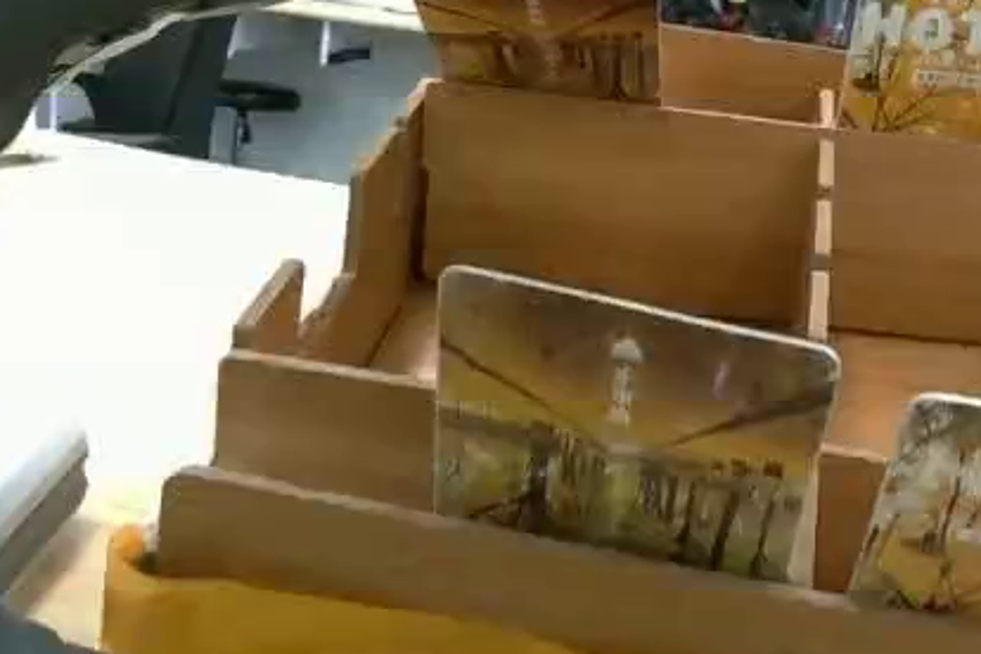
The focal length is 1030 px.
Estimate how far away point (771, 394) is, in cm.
12.7
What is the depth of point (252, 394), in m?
0.161
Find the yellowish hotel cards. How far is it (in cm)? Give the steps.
Pixel: (636, 422)
Opposite edges: (437, 386), (815, 466)
Span in the image = √((815 - 437)² + (466 - 386)²) = 386 px
Real span ≈ 5.1 cm
Depth = focal length · real span / span in the image = 1030 · 5.1 / 386 = 13.6 cm
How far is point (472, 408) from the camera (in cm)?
14.0
